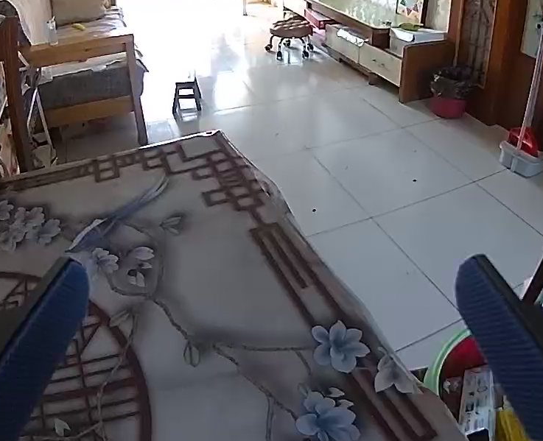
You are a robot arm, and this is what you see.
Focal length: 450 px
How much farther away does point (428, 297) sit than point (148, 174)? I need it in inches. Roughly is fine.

29

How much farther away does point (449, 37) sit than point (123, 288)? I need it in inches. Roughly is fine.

76

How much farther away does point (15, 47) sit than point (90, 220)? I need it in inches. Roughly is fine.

10

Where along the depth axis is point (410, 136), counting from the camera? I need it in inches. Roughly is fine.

90

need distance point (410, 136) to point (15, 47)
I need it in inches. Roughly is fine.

77

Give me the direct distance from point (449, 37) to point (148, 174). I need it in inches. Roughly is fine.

94

